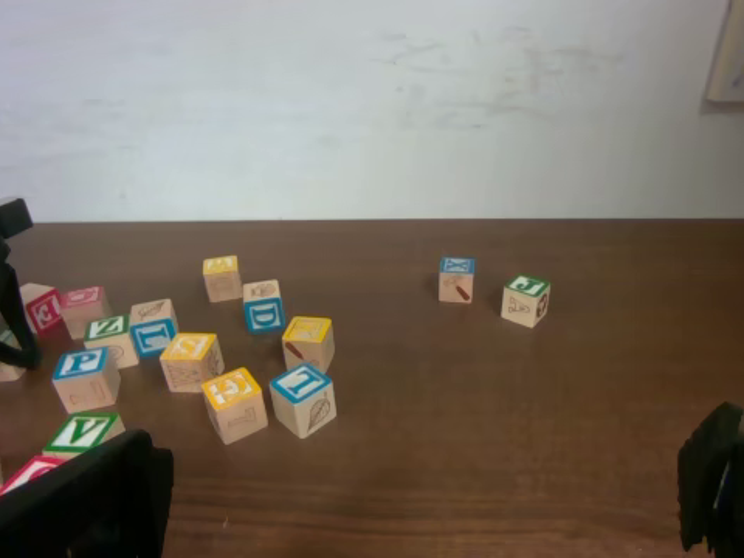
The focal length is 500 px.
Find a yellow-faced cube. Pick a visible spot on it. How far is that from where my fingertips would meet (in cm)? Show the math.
Where the fingertips would meet: pixel (400, 462), depth ≈ 9.5 cm
Yellow-faced cube: pixel (191, 357), depth ≈ 34.9 cm
Forward = object depth - fingertip depth = 34.9 - 9.5 = 25.4 cm
Right of the fingertips ≈ -14.6 cm
Down from the fingertips ≈ 2.1 cm
Total distance = √(forward² + right² + down²) = √(25.4² + (-14.6)² + 2.1²) = 29.4 cm
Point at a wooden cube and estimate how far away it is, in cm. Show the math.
Location: (304, 402)
Edges: (276, 417), (330, 381)
Span in the image = √((330 - 276)² + (417 - 381)²) = 65 px
Real span ≈ 4.3 cm
Distance = focal length × real span / span in the image = 500 × 4.3 / 65 = 33.1 cm
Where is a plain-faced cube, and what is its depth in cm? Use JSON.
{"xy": [87, 374], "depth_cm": 33.6}
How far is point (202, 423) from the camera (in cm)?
33.7
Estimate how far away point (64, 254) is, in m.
0.560
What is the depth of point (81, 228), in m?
0.626
